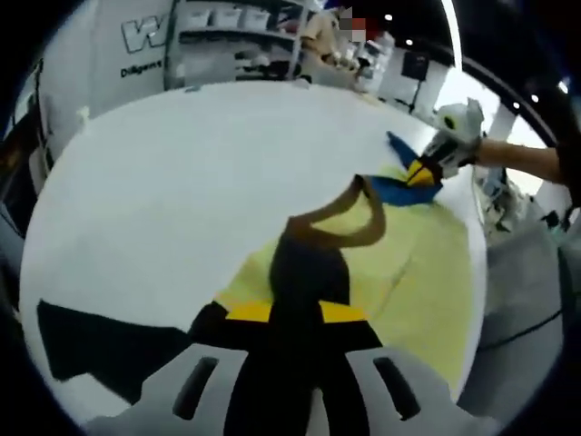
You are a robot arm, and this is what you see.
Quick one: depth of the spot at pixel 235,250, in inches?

It's 6.4 inches away.

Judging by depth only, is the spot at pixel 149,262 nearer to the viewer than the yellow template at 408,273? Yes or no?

yes

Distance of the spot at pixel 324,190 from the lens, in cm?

Maybe 24.6 centimeters.

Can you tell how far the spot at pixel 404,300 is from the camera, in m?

Approximately 0.150 meters.

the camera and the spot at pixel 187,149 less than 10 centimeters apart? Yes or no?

no

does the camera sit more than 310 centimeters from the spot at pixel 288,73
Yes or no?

no

